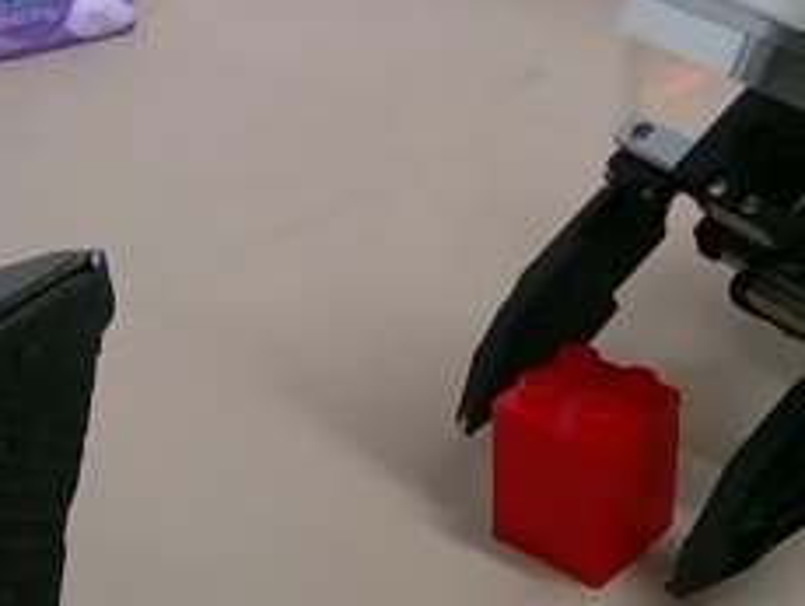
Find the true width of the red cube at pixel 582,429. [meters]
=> 0.039 meters
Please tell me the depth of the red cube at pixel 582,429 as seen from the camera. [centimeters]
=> 29.3 centimeters
